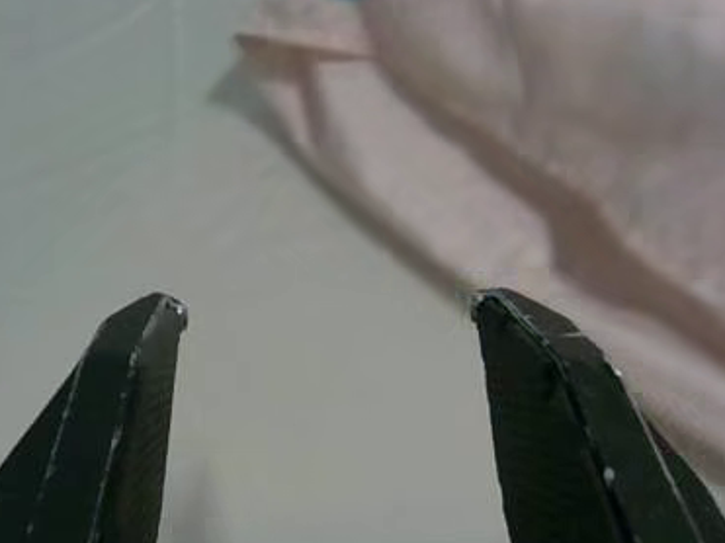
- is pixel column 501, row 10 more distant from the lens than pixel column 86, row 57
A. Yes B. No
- B.
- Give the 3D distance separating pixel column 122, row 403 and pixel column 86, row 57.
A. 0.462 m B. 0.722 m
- A.
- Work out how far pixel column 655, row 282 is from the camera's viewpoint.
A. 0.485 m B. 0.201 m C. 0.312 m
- C.
